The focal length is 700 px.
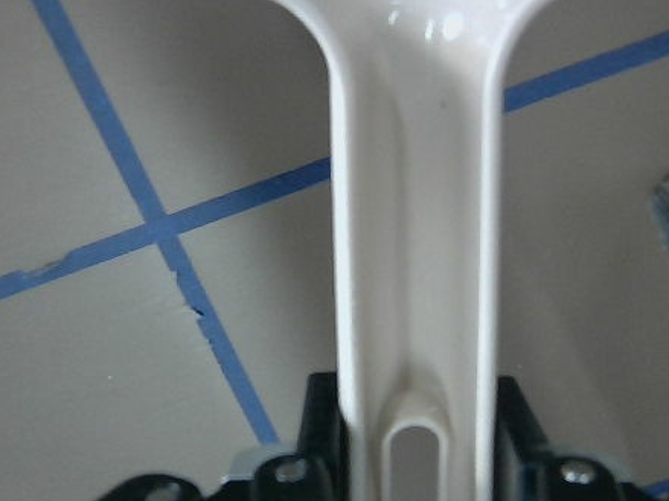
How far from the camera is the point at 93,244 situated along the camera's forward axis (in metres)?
0.29

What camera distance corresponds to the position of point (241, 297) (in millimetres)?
307

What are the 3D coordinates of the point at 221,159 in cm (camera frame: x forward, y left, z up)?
(28.6, 4.5, 3.7)

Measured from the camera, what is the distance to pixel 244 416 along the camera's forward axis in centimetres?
32.7

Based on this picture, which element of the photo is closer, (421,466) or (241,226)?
(421,466)

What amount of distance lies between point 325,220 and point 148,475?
7.90 inches

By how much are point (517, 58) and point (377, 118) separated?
158 mm

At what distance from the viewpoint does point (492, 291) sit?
140mm

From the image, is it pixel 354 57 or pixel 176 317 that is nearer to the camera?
pixel 354 57

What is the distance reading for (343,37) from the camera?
13.8 cm

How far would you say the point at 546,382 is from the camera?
1.072ft

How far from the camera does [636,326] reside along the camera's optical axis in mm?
319

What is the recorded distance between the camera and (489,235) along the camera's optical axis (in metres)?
0.14

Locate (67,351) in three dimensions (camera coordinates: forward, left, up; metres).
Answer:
(0.311, 0.116, -0.044)

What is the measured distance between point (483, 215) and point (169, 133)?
17.6 cm

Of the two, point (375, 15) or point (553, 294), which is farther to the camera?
point (553, 294)

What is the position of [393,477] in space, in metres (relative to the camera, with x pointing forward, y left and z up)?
(0.153, -0.013, -0.050)

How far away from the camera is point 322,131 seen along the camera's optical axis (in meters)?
0.28

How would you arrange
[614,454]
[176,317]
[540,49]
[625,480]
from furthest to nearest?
[614,454]
[176,317]
[540,49]
[625,480]

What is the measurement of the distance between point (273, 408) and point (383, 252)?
0.20m

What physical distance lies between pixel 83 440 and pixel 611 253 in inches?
9.98

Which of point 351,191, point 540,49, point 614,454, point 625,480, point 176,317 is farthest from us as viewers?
point 614,454

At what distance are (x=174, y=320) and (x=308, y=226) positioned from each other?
72 mm
